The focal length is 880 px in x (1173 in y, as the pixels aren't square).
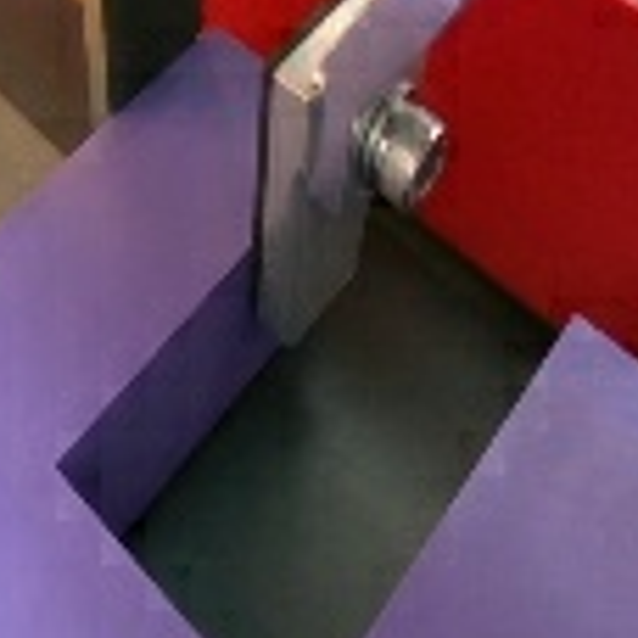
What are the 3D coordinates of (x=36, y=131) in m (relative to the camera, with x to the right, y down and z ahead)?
(-0.060, -0.030, 0.181)

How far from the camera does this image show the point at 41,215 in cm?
14.5

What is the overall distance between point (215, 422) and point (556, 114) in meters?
0.066

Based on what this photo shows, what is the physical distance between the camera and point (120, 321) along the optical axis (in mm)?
137

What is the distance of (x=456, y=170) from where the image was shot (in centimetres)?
16.6

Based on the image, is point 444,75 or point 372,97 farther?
point 444,75

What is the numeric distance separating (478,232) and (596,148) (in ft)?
0.092

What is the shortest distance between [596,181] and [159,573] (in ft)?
0.278

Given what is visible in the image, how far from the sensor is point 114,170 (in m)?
0.152

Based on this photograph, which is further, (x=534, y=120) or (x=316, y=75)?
(x=534, y=120)

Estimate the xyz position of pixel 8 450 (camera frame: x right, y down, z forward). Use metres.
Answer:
(-0.045, 0.014, 0.122)

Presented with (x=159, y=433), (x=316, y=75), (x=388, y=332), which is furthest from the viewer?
(x=388, y=332)

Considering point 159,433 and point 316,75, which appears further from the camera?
point 159,433

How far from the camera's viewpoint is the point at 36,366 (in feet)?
0.427

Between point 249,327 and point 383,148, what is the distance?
4.1cm

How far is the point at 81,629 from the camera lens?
11.2cm

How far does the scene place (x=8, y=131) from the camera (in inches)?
7.07

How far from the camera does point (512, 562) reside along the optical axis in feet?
0.416

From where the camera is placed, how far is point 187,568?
141mm

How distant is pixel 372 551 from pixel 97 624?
0.052 m

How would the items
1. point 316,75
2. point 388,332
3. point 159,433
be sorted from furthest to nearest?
1. point 388,332
2. point 159,433
3. point 316,75

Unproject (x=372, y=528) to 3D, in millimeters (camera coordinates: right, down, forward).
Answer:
(9, 27, 150)

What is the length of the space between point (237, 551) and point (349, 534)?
1.9 cm
